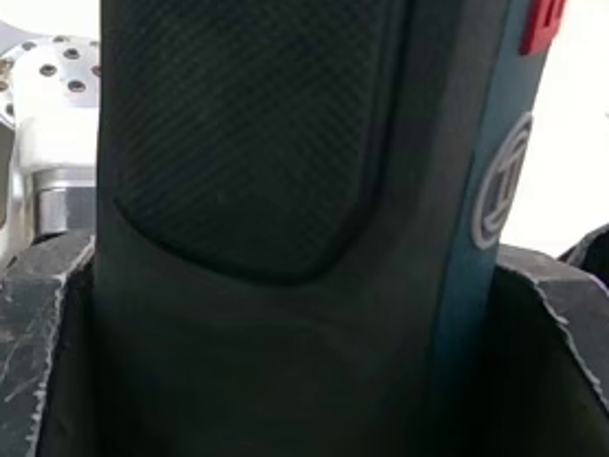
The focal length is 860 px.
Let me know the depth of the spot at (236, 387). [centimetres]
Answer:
6.9 centimetres
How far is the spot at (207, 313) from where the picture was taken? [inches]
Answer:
2.6 inches
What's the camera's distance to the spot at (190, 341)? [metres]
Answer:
0.069 metres
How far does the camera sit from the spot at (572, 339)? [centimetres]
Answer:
7.0 centimetres
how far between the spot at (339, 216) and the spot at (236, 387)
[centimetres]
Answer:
1.8 centimetres
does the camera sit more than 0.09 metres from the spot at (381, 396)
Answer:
no
